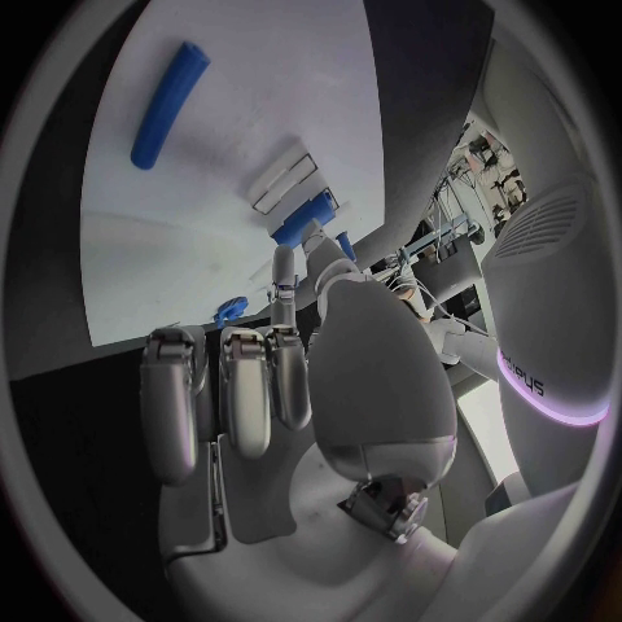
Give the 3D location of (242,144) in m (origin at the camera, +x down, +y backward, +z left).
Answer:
(-0.085, -0.088, 0.040)

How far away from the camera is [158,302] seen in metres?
0.175

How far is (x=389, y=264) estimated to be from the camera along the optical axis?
1599mm

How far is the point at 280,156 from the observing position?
11.0cm

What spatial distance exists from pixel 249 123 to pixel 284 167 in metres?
0.037

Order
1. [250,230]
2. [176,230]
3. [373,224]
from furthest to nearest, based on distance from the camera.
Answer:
[373,224] > [250,230] > [176,230]

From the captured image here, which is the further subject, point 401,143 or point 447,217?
point 447,217

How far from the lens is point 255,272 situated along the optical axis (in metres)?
0.261

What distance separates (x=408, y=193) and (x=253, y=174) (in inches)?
11.04

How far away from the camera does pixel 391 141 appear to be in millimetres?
136

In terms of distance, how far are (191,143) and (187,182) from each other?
0.024m

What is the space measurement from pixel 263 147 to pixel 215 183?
1.55 inches

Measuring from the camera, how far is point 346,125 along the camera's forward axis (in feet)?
0.342

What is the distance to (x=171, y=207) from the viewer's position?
95mm

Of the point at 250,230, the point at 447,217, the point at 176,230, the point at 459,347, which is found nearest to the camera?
the point at 176,230

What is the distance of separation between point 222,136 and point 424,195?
1.216ft

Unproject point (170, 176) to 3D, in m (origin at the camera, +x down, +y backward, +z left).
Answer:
(-0.067, -0.077, 0.084)

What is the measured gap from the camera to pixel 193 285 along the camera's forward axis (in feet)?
0.642

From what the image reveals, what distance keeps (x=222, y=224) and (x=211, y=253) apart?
0.037 meters

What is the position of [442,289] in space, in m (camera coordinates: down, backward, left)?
(-0.131, -1.113, -1.063)

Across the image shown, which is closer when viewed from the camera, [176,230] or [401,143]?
[176,230]

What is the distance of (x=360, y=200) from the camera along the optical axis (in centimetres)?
21.2

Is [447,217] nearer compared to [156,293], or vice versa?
[156,293]
